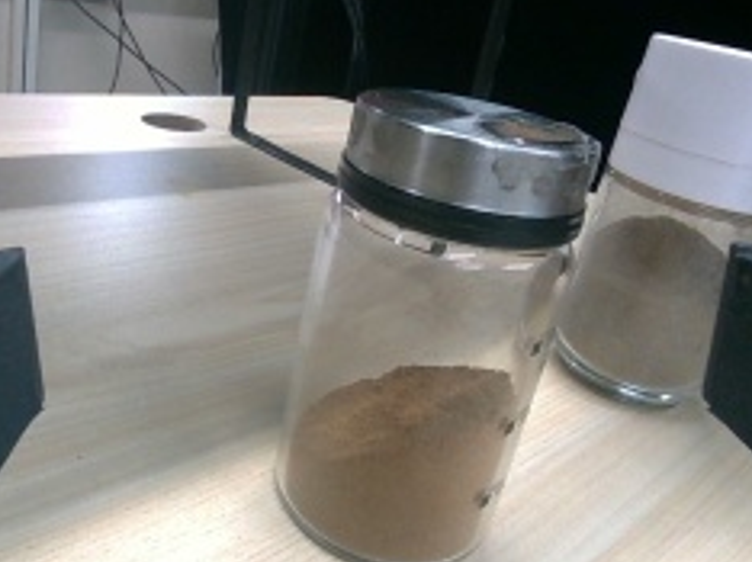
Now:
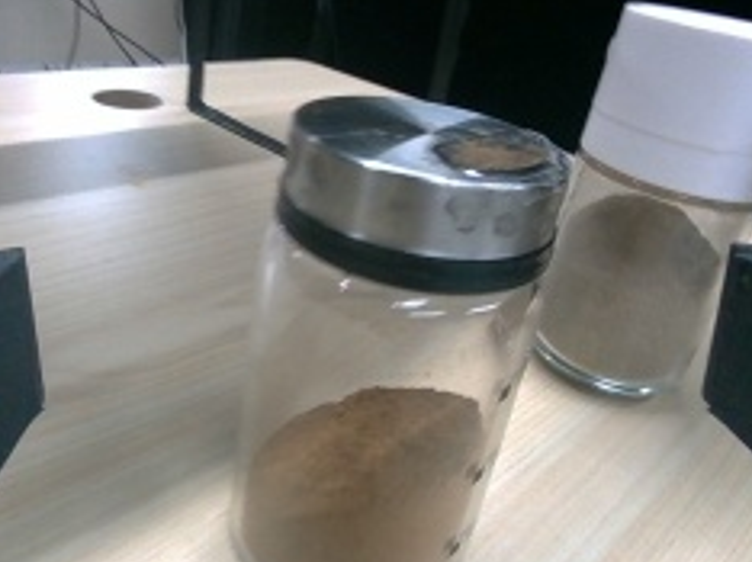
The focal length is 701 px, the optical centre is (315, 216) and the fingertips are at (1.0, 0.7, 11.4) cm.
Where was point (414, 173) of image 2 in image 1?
[465, 137]
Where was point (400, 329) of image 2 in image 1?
[445, 281]
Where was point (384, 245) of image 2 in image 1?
[436, 200]
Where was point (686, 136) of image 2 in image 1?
[705, 150]
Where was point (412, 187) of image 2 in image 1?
[464, 148]
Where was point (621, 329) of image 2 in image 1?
[644, 336]
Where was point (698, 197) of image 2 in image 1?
[718, 208]
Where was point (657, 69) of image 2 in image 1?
[680, 88]
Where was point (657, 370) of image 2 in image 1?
[678, 378]
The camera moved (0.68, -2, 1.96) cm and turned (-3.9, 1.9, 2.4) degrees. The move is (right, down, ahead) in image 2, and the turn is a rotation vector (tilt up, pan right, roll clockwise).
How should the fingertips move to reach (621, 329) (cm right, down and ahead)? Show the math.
Match in image 1: (644, 336)
Lens distortion: small
Corrected for the turn = (644, 336) rotated by (3.9, -1.9, -2.4) degrees = (617, 273)
Disparity in y = 273 - 329 = -56 px
Pixels from centre = 273 - 216 = 57 px
Depth = (focal length · move down - pixels from centre · move ahead) / disparity = (701 · (-2) - 57 · 1.96) / (-56) = (-1402 - 111.72) / (-56) = -1513.72 / (-56) = 27.0 cm
Right of the camera = (x - centre x) · depth / focal length = (621 - 315) · 27.0 / 701 = 11.8 cm
Down from the camera = (y - centre y) · depth / focal length = (329 - 216) · 27.0 / 701 = 4.4 cm
Offset = (right, down, depth) - fingertips = (11.8, 4.4, 27.0) - (1.0, 0.7, 11.4) = (10.8, 3.7, 15.6) cm
Between the fingers? no
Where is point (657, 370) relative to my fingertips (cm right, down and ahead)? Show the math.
Match in image 1: (678, 378)
Lens distortion: small
Corrected for the turn = (678, 378) rotated by (3.9, -1.9, -2.4) degrees = (650, 312)
Disparity in y = 312 - 370 = -58 px
Pixels from centre = 312 - 216 = 96 px
Depth = (focal length · move down - pixels from centre · move ahead) / disparity = (701 · (-2) - 96 · 1.96) / (-58) = (-1402 - 188.16) / (-58) = -1590.16 / (-58) = 27.4 cm
Right of the camera ≈ 13.5 cm
Down from the camera ≈ 6.1 cm
Offset = (right, down, depth) - fingertips = (13.5, 6.1, 27.4) - (1.0, 0.7, 11.4) = (12.5, 5.4, 16.0) cm
Between the fingers? no
